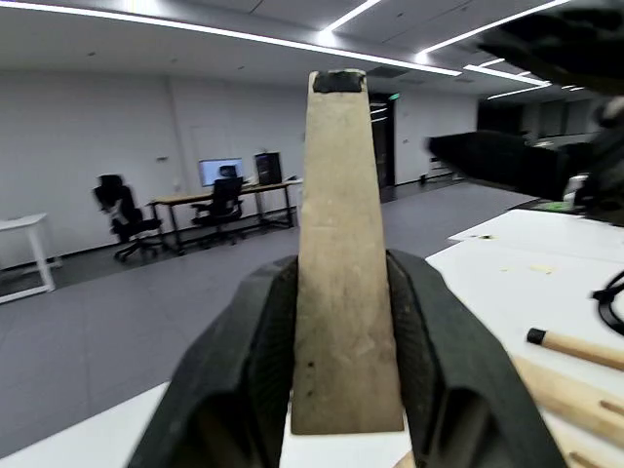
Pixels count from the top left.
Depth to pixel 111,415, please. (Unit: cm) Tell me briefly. Measured from the camera, pixel 111,415 is 37.0 centimeters away.
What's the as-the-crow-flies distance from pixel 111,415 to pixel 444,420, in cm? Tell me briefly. A string stretched from pixel 111,415 to pixel 444,420 would measure 46.0 centimeters.
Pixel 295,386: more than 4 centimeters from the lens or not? yes
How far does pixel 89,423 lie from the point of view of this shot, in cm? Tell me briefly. Pixel 89,423 has a depth from the camera of 35.8 centimeters.
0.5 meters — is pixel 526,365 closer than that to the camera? yes
